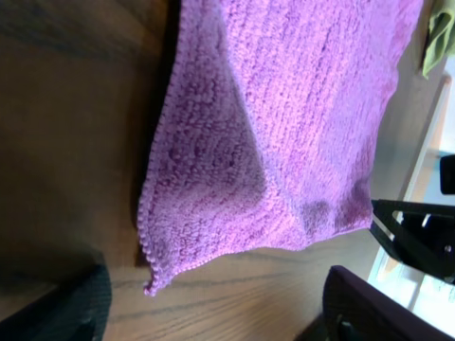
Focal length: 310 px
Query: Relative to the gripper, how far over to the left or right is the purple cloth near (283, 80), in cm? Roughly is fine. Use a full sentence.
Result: To line the gripper up with the purple cloth near (283, 80), it needs to move 3 centimeters right.
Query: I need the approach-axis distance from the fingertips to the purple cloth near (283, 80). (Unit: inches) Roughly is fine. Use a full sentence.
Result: Counting only the direction the gripper points, the purple cloth near (283, 80) is ahead of the jaw tips by 3 inches.
